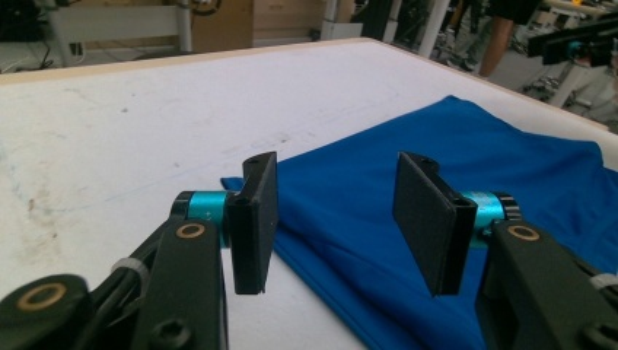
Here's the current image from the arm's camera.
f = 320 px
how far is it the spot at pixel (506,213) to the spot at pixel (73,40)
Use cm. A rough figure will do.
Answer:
about 182 cm
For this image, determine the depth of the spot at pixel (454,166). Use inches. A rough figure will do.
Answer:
about 12 in
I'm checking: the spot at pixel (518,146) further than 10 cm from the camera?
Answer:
yes
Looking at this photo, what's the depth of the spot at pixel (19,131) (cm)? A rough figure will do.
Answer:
about 24 cm
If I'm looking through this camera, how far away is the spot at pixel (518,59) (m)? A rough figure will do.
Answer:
about 3.71 m
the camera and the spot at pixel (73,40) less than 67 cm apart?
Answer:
no
